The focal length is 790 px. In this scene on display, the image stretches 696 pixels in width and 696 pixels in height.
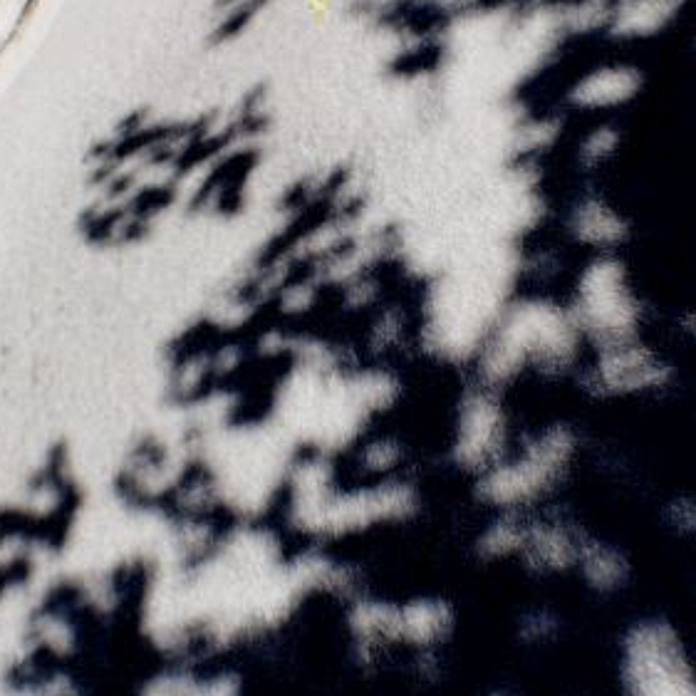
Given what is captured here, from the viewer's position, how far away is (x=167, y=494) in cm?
387

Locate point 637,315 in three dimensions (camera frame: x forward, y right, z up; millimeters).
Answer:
(2757, 1031, 127)

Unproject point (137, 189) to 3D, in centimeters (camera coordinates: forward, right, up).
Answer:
(435, -113, 89)

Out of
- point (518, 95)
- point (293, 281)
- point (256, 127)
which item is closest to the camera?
point (518, 95)

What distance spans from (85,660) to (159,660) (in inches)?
17.6

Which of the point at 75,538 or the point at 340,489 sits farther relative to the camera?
the point at 75,538

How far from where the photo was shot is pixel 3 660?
4.29m

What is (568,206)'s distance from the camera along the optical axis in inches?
116

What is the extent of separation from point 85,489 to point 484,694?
85.6 inches

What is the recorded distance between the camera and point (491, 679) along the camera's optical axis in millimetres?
2928

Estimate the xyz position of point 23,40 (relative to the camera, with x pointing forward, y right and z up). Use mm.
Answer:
(5287, -2194, 2109)

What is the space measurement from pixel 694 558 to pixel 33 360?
3464 mm

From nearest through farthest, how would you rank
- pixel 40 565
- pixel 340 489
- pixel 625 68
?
pixel 625 68
pixel 340 489
pixel 40 565

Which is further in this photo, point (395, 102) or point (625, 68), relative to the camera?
point (395, 102)

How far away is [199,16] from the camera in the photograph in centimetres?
433

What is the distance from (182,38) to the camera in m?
4.38

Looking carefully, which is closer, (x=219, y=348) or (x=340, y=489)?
(x=340, y=489)

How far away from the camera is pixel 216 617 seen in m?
3.62

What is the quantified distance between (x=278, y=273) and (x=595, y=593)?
1876 mm

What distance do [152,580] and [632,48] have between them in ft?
10.0

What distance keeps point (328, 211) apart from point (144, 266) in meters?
1.14

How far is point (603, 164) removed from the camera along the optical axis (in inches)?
113

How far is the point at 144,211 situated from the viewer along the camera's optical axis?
14.0 feet
